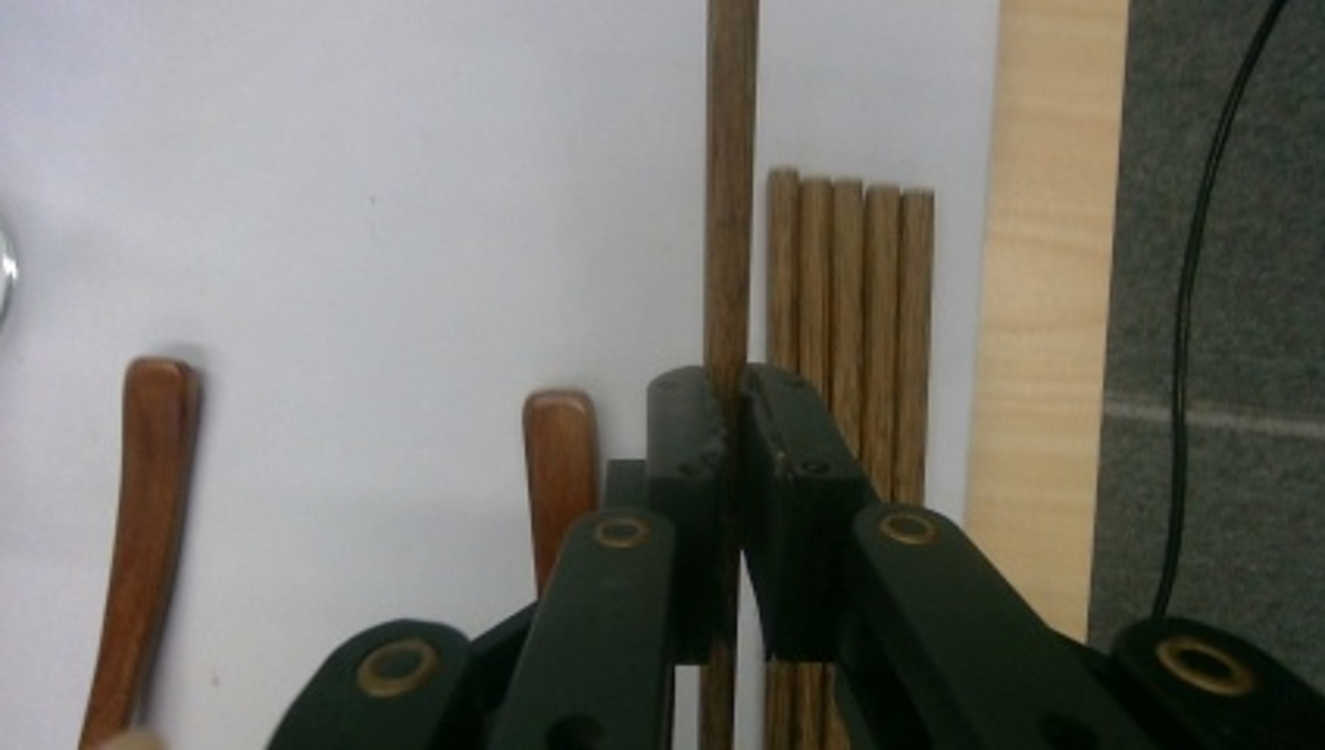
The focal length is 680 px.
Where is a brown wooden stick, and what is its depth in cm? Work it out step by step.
Pixel: (164, 389)
Endpoints: (113, 552), (175, 560)
Size in pixels = sqrt((175 - 113)**2 + (560 - 552)**2) = 63 px
Real size ~ 1.3 cm
Distance from the camera = focal length * real size / size in pixels = 680 * 1.3 / 63 = 14.0 cm
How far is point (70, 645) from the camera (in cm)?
15.7
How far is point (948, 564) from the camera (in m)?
0.065
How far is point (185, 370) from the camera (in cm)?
15.5
